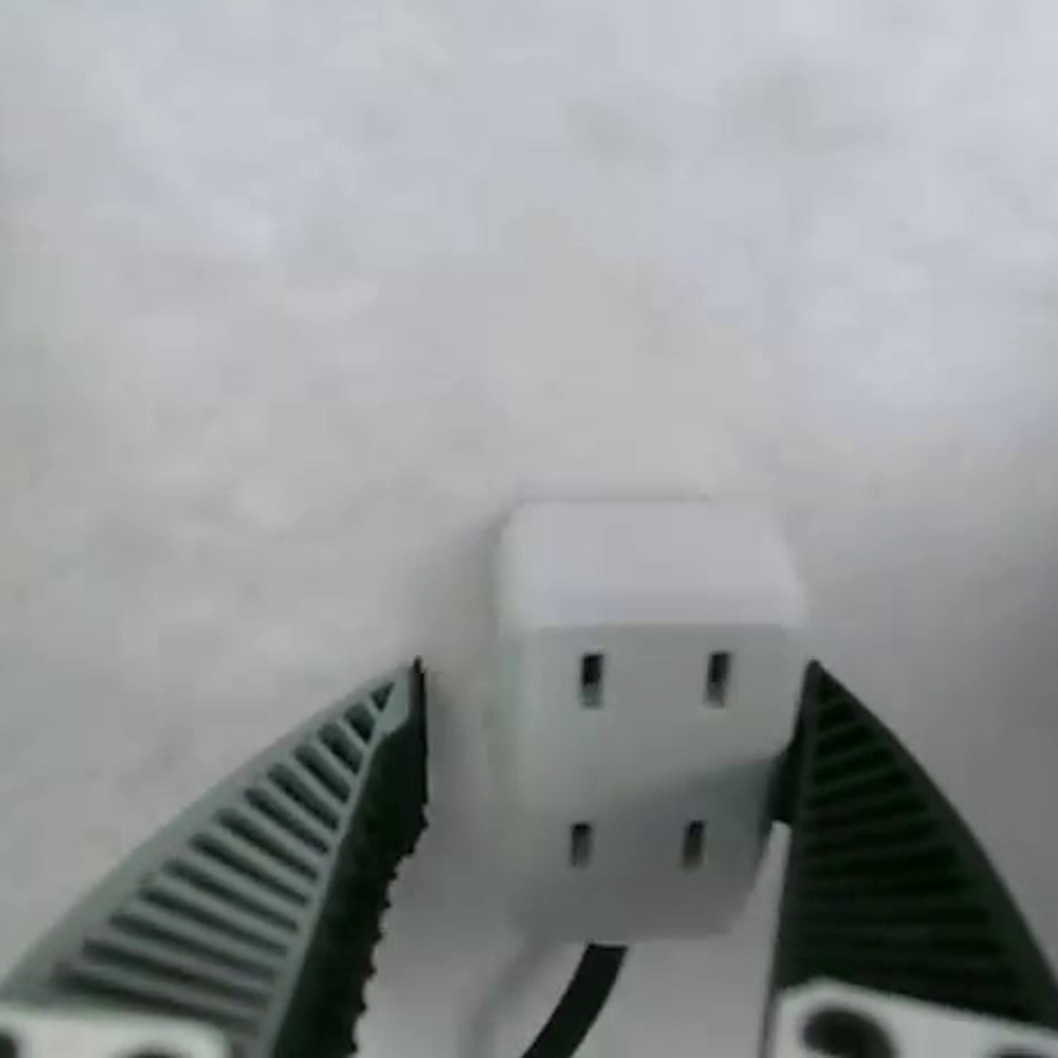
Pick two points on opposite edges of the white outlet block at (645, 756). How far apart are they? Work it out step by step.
Actual size ≈ 4.7 cm
Endpoints: (645, 502), (645, 940)
Size in pixels = 940 - 502 = 438 px
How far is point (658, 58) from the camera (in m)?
0.089
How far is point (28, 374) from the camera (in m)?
0.101
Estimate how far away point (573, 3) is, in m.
0.087
